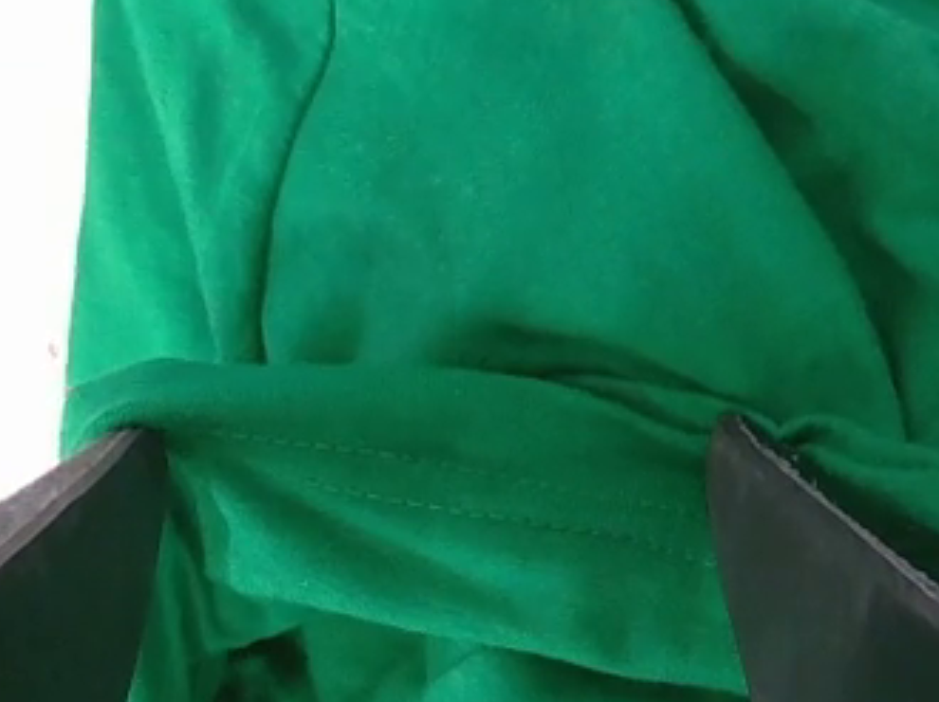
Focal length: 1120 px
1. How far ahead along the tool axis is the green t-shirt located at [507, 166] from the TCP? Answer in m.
0.023 meters
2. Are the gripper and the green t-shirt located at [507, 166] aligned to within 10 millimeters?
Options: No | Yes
No
